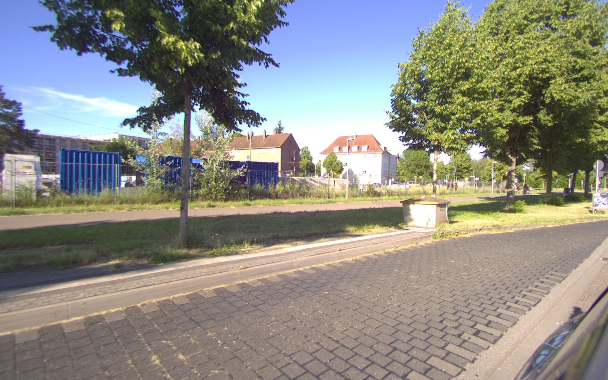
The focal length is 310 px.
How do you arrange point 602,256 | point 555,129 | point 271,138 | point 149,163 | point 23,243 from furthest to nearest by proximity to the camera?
point 271,138
point 555,129
point 149,163
point 602,256
point 23,243

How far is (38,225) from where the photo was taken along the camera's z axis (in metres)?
8.57

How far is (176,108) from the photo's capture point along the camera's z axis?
20.6 ft

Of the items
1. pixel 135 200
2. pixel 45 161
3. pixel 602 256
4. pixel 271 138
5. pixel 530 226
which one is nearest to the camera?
pixel 602 256

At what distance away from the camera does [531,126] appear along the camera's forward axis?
18166 mm

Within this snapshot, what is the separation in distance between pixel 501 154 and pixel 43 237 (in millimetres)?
25746

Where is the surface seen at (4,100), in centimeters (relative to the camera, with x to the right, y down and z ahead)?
(-5192, -1459, 5525)

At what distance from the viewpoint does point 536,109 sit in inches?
682

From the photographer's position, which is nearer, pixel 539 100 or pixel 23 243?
pixel 23 243

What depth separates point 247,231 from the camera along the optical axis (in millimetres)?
8038

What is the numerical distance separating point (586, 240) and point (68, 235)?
522 inches

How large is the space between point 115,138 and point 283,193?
228 ft

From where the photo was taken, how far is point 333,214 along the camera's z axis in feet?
41.6

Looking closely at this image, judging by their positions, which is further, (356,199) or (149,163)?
(356,199)

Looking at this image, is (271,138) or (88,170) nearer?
(88,170)

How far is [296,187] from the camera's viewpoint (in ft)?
70.8

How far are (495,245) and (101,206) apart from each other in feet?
47.1

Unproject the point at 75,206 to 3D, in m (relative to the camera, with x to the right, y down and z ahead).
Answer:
(-9.27, 0.80, 12.99)

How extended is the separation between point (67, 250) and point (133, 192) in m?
10.8

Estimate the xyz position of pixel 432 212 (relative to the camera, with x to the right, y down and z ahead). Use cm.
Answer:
(407, 76, 962)

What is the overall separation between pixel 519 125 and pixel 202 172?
18.2m

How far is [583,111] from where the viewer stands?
18.9m

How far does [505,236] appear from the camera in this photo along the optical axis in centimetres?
880
